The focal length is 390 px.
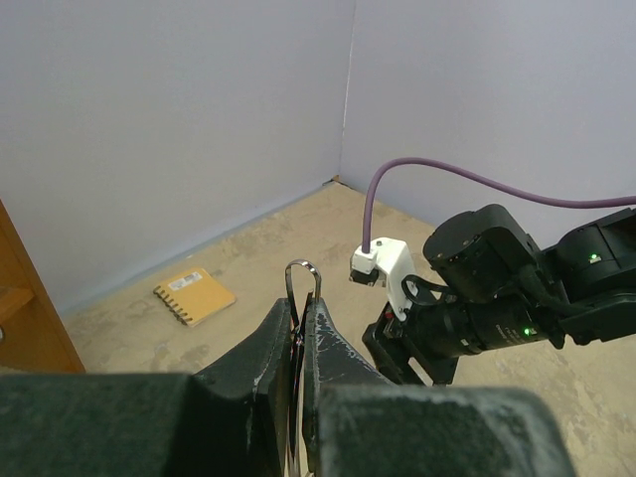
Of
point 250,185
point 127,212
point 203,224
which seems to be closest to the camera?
point 127,212

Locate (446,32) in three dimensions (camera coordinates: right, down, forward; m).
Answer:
(0.218, -0.370, 0.676)

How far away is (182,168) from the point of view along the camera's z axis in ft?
2.091

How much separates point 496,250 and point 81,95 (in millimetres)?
514

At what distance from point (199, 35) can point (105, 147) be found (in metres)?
0.212

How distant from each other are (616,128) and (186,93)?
0.648m

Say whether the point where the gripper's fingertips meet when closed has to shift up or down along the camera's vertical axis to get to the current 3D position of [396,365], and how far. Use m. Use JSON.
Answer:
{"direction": "down", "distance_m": 0.089}

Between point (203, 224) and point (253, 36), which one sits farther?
point (203, 224)

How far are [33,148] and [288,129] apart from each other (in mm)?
440

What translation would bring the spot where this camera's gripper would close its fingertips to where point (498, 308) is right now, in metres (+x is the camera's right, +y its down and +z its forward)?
(0.146, 0.028, 0.154)

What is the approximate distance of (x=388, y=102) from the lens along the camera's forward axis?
81.2cm

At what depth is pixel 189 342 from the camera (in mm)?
526

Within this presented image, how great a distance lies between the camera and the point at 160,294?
58.0cm

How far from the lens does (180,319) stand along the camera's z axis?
1.813ft

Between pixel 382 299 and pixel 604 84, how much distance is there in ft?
1.492

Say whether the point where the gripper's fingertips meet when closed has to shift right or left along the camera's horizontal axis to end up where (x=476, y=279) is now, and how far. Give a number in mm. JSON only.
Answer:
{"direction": "right", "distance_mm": 122}

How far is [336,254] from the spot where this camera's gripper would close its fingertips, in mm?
556

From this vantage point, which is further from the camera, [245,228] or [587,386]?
[245,228]

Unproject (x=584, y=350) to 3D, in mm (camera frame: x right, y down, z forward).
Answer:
(383, 159, 559)

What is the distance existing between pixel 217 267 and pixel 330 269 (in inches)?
7.59

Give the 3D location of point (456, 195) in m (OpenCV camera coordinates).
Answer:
(0.271, -0.095, 0.783)

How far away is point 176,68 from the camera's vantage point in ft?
1.834

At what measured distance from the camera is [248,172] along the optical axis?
75.1 cm

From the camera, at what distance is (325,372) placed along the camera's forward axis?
3.13 inches

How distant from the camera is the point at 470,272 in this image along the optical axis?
0.283 meters

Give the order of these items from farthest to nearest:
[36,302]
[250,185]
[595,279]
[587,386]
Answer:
[250,185] > [587,386] > [36,302] > [595,279]

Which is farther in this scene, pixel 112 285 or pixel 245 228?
pixel 245 228
